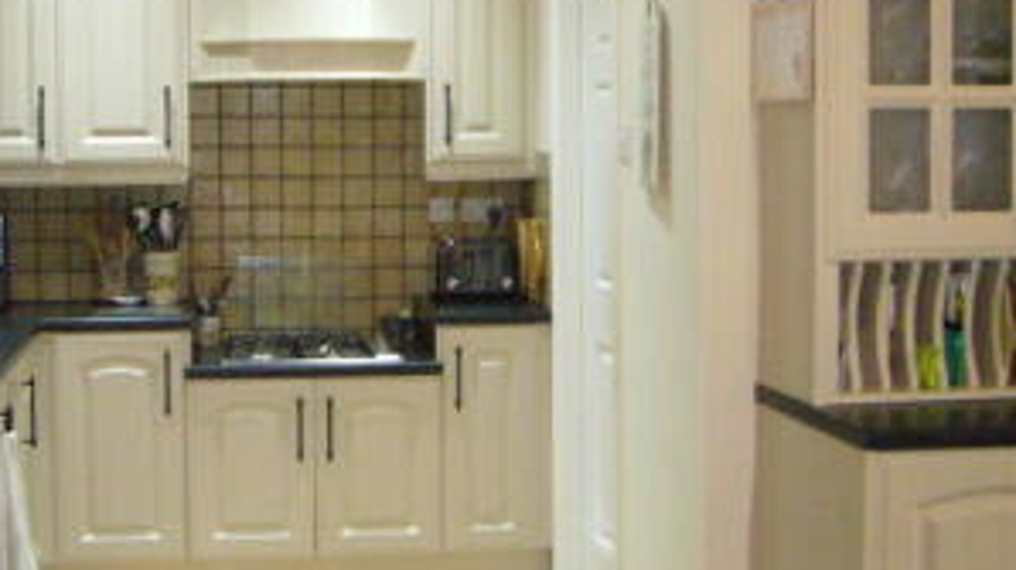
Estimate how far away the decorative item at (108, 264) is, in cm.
535.9
